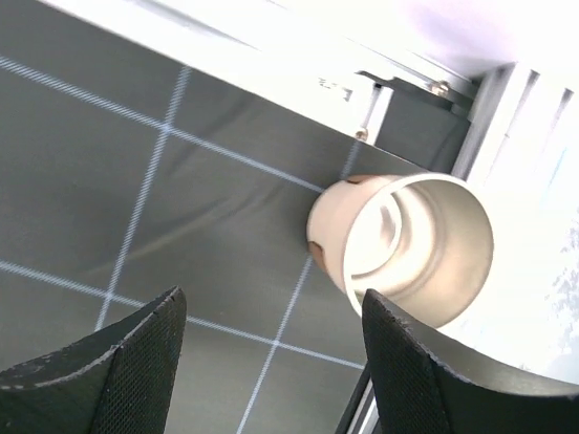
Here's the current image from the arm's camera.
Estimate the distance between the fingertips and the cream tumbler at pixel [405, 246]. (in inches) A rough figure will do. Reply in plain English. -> From the fingertips, the distance to the cream tumbler at pixel [405, 246] comes to 6 in.
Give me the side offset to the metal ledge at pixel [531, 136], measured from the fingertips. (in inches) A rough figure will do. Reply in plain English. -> Lining my fingers up with the metal ledge at pixel [531, 136] takes a sideways move of 7 in to the right.
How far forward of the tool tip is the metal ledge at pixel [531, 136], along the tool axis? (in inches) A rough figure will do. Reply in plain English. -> Looking down the gripper's axis, the fingertips are behind the metal ledge at pixel [531, 136] by 6 in.
